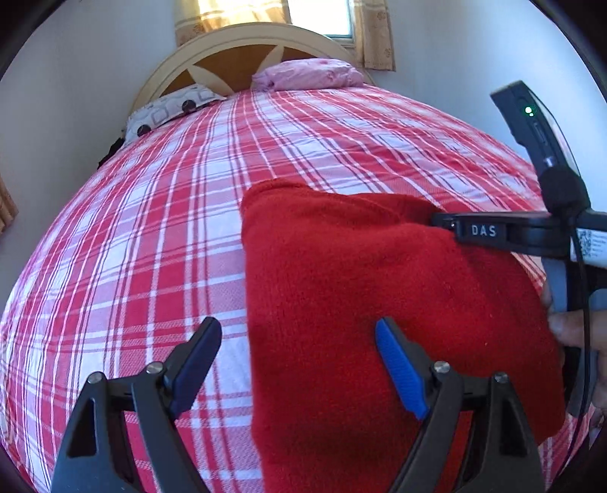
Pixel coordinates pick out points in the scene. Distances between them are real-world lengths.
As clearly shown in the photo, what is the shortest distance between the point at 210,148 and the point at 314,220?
41.6 centimetres

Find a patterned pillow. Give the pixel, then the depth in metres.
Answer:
[170,110], 0.896 metres

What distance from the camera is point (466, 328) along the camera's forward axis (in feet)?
0.321

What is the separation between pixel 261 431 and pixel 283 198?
158 millimetres

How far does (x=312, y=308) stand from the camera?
4.49 inches

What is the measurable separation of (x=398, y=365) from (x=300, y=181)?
266 mm

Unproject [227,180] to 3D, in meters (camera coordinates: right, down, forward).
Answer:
(-0.104, -0.117, 0.324)

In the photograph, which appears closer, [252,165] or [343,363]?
[343,363]

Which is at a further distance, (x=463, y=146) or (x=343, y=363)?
(x=463, y=146)

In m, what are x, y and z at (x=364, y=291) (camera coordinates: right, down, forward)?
(0.036, 0.017, 0.118)

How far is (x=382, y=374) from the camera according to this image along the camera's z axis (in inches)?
3.54

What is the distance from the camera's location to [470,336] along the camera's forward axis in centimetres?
9.4

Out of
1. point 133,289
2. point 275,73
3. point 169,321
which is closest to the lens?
point 169,321

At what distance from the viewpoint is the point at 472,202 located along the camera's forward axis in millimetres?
230

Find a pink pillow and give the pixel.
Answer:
(311, 74)

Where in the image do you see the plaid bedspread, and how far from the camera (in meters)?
[159,242], 0.247 meters

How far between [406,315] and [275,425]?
0.274 ft

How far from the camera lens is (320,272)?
126mm

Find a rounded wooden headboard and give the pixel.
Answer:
(235, 57)

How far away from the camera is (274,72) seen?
3.061 feet

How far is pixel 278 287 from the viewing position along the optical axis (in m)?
0.126
